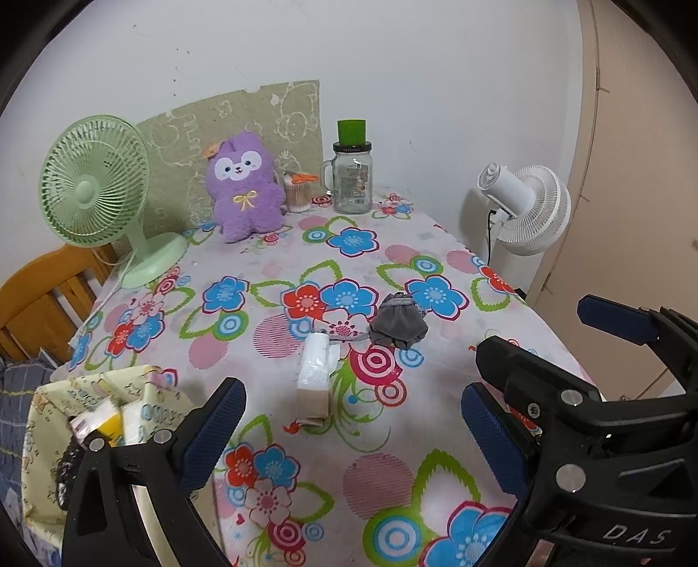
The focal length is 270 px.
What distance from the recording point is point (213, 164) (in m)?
0.414

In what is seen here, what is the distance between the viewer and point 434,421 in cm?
22.0

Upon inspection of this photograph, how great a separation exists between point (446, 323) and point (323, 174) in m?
0.452

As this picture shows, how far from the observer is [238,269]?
396 mm

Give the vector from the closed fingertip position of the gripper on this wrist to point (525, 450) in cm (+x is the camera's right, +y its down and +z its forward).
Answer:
(5.2, 0.8, -7.2)

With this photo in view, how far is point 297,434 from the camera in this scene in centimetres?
21.5

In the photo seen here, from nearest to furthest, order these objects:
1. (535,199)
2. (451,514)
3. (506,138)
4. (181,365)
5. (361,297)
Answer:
(451,514)
(181,365)
(361,297)
(535,199)
(506,138)

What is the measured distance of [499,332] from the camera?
29.1 cm

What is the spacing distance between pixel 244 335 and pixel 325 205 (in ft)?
1.204

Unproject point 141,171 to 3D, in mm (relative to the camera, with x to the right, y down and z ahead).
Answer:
(-313, -199, 271)

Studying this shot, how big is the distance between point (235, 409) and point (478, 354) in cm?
10.4

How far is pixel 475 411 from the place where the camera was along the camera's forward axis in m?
0.093

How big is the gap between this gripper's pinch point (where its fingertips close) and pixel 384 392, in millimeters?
128

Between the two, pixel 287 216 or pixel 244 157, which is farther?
pixel 287 216

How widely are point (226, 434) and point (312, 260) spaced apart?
0.337 m

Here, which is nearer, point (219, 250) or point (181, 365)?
point (181, 365)

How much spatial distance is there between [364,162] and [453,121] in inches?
14.33

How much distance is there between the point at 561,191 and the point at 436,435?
2.295 ft

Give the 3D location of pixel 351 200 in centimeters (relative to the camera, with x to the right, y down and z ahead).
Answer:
(0.0, -20.2, 49.3)

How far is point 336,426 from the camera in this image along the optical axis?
221 millimetres

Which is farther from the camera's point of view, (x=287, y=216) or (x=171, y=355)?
(x=287, y=216)

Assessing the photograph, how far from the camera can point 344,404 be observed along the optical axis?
0.778 feet

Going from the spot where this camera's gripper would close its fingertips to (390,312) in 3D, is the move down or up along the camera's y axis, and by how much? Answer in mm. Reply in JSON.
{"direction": "up", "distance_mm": 27}

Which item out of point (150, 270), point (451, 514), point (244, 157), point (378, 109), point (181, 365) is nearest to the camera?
point (451, 514)

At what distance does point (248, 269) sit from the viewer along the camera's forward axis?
39.6 centimetres

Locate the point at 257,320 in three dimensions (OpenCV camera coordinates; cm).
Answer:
(-11.6, 1.9, 31.6)

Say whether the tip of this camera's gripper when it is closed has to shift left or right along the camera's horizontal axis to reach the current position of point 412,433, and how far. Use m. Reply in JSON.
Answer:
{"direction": "right", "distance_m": 0.053}
